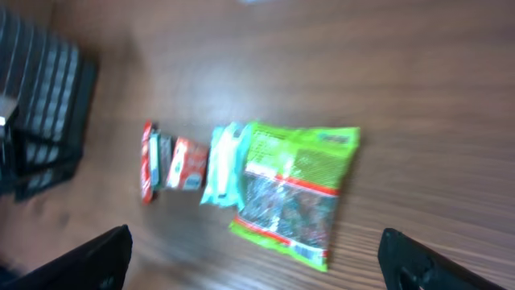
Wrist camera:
Is the gripper more to the left than the barcode located at x=311, y=253 is? True or false?

true

Quick one: in the hand's frame, is the barcode located at x=311, y=253 up or down from the tool line, and how far in centimetres?

down 17.7 centimetres

Should the jaws be shifted right to match up with the green snack packet located at x=299, y=158? True or false?

true

Need depth of the green snack packet located at x=299, y=158 from the camera. In centimetres, please.

32.8 centimetres

remaining TCP advance to the barcode located at x=311, y=253 in centimetres?

15.8 centimetres

